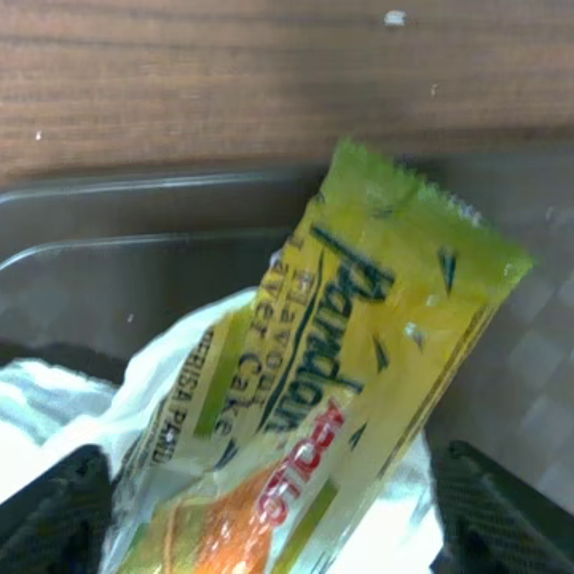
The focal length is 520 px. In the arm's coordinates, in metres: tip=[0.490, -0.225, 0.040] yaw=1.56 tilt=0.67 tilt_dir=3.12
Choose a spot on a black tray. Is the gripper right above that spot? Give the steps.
Black tray: at (67, 263)
Going straight down, the gripper lands at: (263, 467)
Gap right in the picture ≈ -0.057 m
Gap up in the picture ≈ 0.049 m
Picture right, in the arm's axes = (cos(yaw), sin(yaw)) = (cos(1.56), sin(1.56)) = (0.011, 1.000)
Picture up, in the arm's axes = (-sin(yaw), cos(yaw)) = (-1.000, 0.011)
Move = gap right × picture right + gap up × picture up = -0.057 × (0.011, 1.000) + 0.049 × (-1.000, 0.011) = (-0.050, -0.056) m
Goal = tip + move = (0.490, -0.225) + (-0.050, -0.056) = (0.440, -0.281) m
Length of the move = √((-0.050)² + (-0.056)²) = 0.075 m
Lined up (within 0.02 m)? 0.075 ≥ 0.02, so no
